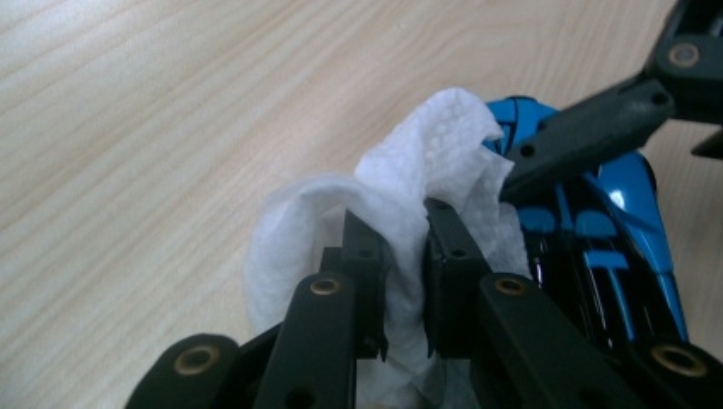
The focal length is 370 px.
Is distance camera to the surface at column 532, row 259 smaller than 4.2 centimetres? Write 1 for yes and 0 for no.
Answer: 0
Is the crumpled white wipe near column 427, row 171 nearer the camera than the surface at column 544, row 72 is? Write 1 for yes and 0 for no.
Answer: 1
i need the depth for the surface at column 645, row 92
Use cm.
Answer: 7.9 centimetres
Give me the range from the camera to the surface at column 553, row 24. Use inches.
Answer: 6.7 inches
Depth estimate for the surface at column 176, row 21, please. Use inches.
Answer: 5.1 inches
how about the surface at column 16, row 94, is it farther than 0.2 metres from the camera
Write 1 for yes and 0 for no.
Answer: 0
